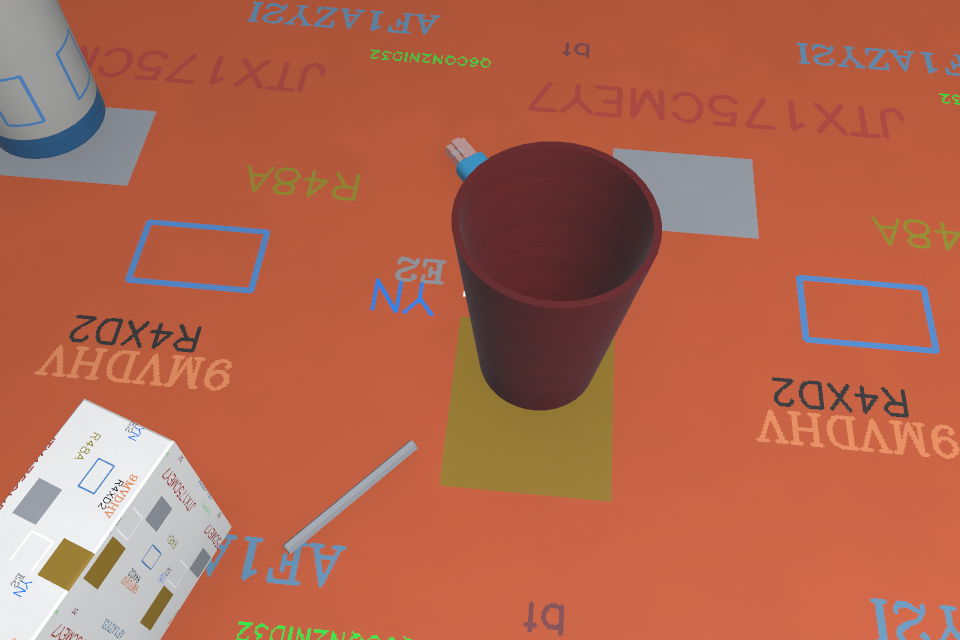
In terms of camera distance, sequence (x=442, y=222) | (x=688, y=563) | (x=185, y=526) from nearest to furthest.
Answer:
(x=185, y=526)
(x=688, y=563)
(x=442, y=222)

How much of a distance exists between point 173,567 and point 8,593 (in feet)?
0.238

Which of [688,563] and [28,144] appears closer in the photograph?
[688,563]

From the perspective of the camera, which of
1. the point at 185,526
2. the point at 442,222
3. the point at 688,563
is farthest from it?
the point at 442,222

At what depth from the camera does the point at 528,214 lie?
38.8 cm

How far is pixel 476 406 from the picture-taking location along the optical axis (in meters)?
0.416

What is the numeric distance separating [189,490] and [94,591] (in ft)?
0.162

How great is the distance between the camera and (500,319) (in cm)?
34.2

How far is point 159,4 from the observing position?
1.839 ft

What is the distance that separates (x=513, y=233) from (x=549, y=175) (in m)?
0.034

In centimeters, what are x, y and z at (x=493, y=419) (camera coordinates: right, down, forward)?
(0.6, 4.6, 41.3)

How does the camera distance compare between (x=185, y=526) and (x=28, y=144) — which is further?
(x=28, y=144)

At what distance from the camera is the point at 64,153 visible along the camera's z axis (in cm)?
49.4

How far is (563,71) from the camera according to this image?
0.534m

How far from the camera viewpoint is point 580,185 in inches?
14.65

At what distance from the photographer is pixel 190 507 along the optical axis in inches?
13.36

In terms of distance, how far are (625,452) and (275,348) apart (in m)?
0.172

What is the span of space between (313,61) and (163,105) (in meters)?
0.090

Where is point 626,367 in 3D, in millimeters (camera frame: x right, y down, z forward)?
(70, 23, 428)

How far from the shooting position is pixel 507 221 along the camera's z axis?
0.386 m

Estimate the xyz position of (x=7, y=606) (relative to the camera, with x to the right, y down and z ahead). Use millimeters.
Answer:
(-146, 89, 278)

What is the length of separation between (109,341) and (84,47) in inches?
8.38
